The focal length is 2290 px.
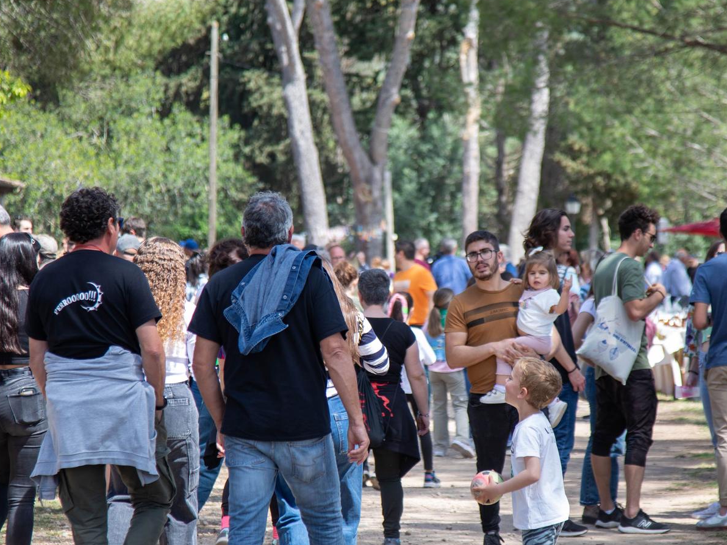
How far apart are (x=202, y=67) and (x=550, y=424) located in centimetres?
6801

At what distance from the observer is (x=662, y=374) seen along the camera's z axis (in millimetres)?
23754

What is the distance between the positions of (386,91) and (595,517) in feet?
103

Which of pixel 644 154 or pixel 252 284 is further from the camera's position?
pixel 644 154

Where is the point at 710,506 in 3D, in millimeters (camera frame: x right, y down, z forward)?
(2365, 1592, 15564)

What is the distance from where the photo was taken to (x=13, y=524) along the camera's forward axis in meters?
10.8

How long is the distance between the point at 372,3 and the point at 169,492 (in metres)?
56.6

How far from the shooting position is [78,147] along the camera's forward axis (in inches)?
2683

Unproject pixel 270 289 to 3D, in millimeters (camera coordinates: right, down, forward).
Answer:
(-363, 68, 8960)

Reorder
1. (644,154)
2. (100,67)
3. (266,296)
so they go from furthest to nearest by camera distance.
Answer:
(644,154)
(100,67)
(266,296)

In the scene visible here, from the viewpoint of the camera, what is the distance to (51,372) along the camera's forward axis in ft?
29.9

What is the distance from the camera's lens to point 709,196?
70479 mm

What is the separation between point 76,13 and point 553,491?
42.2 ft

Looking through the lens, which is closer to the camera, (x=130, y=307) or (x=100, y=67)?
(x=130, y=307)

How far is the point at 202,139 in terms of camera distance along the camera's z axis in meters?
77.3

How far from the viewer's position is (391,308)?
70.8 ft

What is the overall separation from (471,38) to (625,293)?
41.6 meters

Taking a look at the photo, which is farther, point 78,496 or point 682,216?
point 682,216

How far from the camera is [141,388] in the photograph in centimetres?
919

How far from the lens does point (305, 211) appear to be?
47339 mm

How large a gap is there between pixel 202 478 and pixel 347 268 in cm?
278

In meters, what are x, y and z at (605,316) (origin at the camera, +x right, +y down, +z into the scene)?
(1.50, 0.27, 14.20)

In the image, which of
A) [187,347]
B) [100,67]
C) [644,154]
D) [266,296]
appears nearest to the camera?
[266,296]
